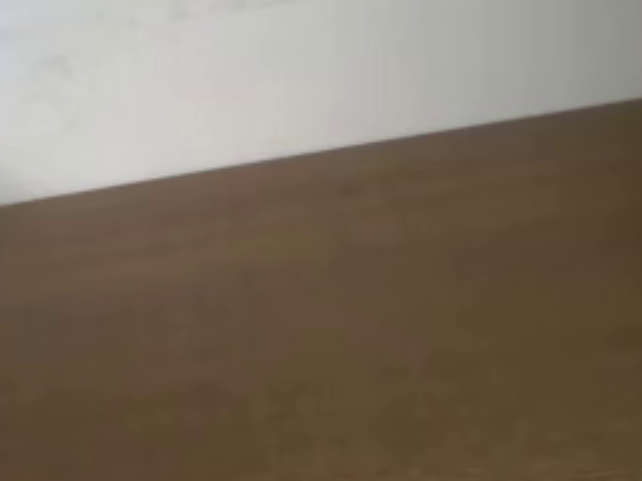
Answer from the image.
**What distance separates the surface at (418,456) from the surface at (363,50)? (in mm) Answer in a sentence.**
A straight line from the surface at (418,456) to the surface at (363,50) would be 345 mm long.

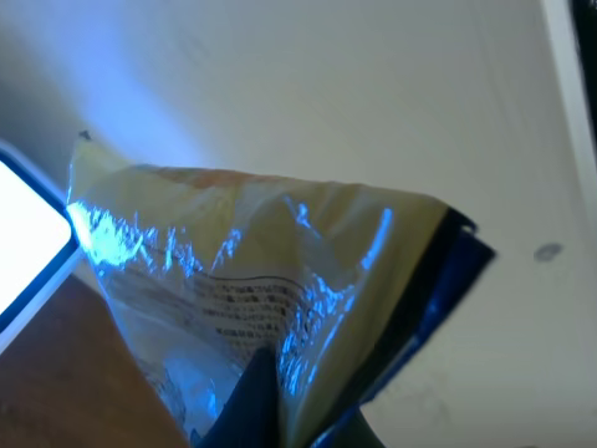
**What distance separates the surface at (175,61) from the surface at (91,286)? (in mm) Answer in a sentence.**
A straight line from the surface at (175,61) to the surface at (91,286) would be 214 mm long.

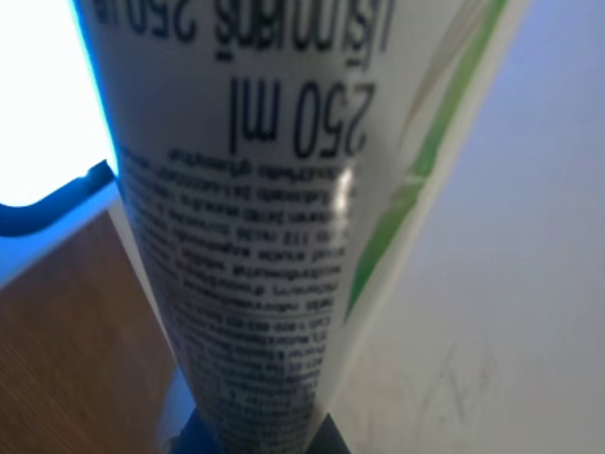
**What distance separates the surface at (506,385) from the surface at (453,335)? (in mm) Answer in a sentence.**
A straight line from the surface at (506,385) to the surface at (453,335) would be 59 mm long.

